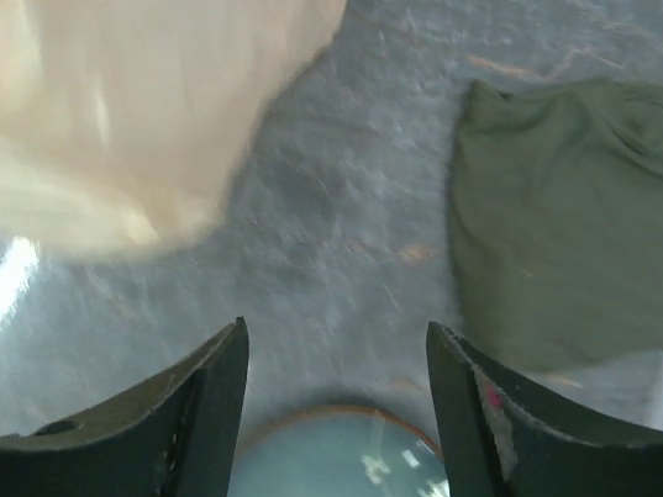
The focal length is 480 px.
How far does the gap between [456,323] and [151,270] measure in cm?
22.7

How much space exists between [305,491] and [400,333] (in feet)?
0.433

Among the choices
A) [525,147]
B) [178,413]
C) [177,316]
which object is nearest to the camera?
[178,413]

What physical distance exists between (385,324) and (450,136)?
158mm

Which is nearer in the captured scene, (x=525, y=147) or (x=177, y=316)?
(x=177, y=316)

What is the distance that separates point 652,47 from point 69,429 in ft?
1.790

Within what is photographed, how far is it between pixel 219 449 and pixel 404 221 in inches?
11.01

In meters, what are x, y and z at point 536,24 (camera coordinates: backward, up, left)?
(-0.413, 0.192, -0.175)

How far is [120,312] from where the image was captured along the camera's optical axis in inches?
12.42

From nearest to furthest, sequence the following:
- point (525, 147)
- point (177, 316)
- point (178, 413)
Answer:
point (178, 413), point (177, 316), point (525, 147)

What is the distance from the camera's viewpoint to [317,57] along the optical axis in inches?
14.28

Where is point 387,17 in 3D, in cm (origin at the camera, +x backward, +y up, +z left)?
(-37.9, 17.9, -4.3)

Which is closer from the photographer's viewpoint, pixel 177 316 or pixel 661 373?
pixel 177 316

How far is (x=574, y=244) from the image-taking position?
1.214 feet

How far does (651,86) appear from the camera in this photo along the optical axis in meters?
0.409

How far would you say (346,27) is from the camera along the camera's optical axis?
1.215 feet

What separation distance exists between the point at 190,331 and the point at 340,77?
21.4 centimetres

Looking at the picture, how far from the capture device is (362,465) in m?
0.346

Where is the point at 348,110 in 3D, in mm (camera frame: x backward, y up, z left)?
(-365, 103, -13)

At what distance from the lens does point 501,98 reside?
1.234ft

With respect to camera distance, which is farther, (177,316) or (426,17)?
(426,17)

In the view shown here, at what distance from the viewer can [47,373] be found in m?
0.302

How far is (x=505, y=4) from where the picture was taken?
407 millimetres
